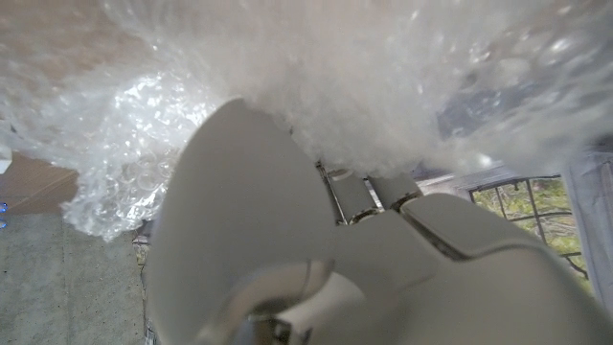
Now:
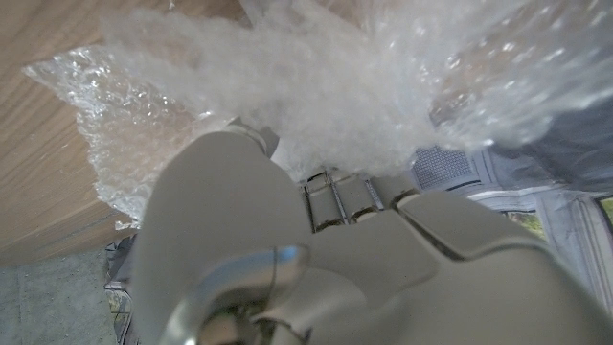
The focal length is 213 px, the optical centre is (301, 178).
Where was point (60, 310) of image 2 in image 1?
[96, 256]
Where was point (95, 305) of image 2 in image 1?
[124, 256]
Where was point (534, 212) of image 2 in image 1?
[559, 177]
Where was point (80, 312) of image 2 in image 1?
[112, 261]
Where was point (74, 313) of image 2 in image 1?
[107, 261]
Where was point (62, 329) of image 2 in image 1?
[97, 272]
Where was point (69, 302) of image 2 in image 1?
[103, 251]
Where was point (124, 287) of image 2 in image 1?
[149, 242]
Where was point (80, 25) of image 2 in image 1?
out of view
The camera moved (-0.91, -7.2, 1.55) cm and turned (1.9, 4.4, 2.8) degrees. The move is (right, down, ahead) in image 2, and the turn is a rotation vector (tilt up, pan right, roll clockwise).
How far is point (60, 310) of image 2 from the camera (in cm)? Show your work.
Match in image 1: (96, 256)
Lens distortion: small, but non-square pixels can throw off triangulation
Depth ≈ 73.1 cm
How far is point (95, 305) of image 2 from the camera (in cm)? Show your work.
Match in image 1: (124, 256)
Lens distortion: small, but non-square pixels can throw off triangulation
Depth ≈ 81.0 cm
